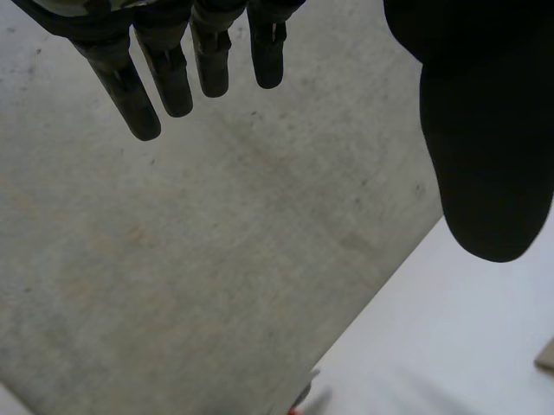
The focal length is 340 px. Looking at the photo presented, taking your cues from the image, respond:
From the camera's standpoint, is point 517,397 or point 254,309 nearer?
point 517,397

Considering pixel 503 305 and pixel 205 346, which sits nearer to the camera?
pixel 503 305

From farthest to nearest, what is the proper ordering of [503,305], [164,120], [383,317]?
[164,120]
[383,317]
[503,305]

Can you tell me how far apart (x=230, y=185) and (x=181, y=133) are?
0.458 feet

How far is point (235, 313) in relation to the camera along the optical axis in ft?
2.069

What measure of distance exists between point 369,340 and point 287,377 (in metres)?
0.184

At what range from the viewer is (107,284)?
60.8cm

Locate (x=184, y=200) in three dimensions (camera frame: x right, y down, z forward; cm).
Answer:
(-17.6, -1.9, 64.4)

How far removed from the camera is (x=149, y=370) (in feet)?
1.969

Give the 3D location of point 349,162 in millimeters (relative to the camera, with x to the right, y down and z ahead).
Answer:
(146, -97, 696)

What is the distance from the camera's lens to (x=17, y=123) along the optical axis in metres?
0.621

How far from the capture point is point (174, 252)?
63.0 cm

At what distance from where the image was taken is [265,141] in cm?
67.9

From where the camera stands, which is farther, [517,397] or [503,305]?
[503,305]

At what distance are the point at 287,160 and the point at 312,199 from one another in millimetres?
92

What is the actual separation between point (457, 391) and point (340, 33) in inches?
27.20

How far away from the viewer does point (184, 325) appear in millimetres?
617

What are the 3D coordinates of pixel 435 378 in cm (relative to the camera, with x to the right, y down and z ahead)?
(17.0, 18.1, 36.2)

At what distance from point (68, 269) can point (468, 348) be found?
62.8 centimetres

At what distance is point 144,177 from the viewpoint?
0.639m

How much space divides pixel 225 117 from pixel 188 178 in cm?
14.4

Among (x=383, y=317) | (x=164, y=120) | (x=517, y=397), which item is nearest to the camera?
(x=517, y=397)

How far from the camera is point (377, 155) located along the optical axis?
70.6cm
